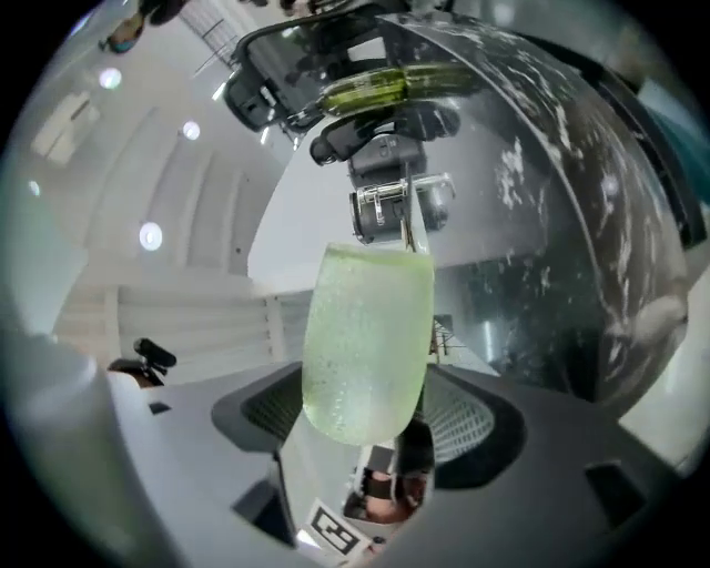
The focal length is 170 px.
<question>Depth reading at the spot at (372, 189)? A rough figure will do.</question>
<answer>Its depth is about 59 centimetres.</answer>
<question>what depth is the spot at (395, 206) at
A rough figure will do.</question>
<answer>The camera is 160 centimetres from the spot at (395, 206).</answer>
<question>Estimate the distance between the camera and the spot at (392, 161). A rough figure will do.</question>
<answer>It's 180 centimetres away.</answer>
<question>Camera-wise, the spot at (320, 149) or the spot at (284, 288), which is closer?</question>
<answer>The spot at (320, 149) is closest.</answer>
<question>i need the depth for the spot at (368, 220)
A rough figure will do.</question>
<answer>The depth is 171 centimetres.</answer>
